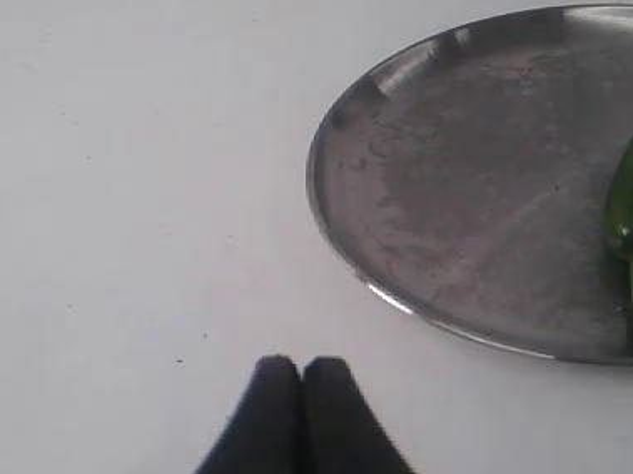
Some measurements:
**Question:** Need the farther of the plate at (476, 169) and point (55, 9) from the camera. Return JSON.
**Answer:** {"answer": "point (55, 9)"}

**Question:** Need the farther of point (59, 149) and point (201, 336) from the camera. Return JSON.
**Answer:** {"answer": "point (59, 149)"}

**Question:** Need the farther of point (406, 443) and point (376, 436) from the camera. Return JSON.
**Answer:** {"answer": "point (406, 443)"}

